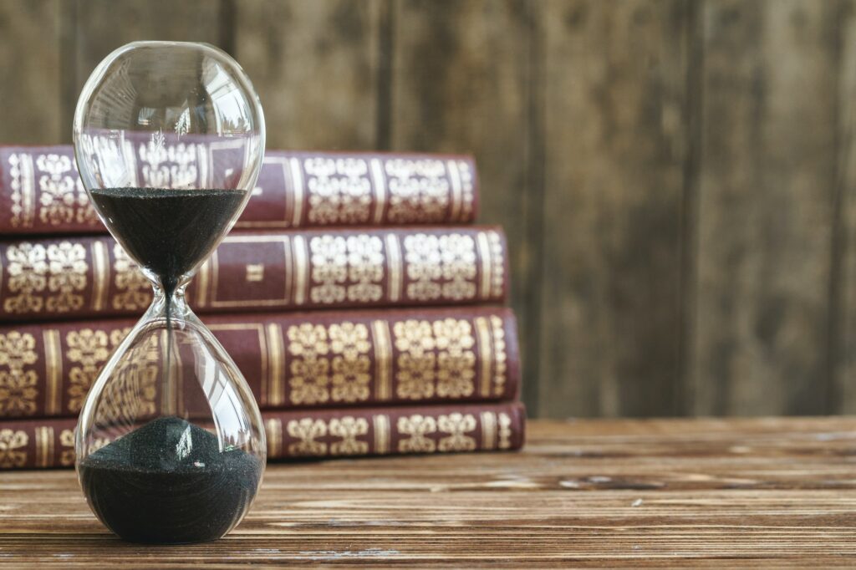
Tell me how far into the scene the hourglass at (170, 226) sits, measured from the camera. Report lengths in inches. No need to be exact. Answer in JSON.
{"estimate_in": 20}
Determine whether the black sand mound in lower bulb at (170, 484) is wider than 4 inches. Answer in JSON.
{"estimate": false}
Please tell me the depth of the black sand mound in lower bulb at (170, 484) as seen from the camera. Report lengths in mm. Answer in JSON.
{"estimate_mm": 512}
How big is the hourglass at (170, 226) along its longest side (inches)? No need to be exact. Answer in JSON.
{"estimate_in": 6}
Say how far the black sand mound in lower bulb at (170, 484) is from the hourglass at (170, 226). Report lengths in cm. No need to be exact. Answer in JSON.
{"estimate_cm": 8}
